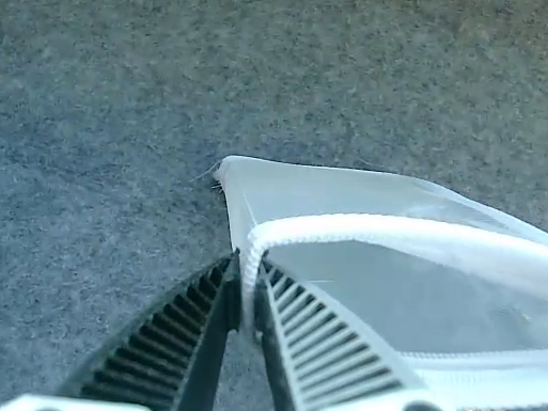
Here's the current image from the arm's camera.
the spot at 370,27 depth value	366 millimetres
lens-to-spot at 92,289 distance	284 millimetres
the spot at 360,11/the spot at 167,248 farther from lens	the spot at 360,11
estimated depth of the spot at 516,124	357 millimetres
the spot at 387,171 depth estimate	333 millimetres
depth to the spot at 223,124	327 millimetres
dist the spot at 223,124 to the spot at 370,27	139 millimetres
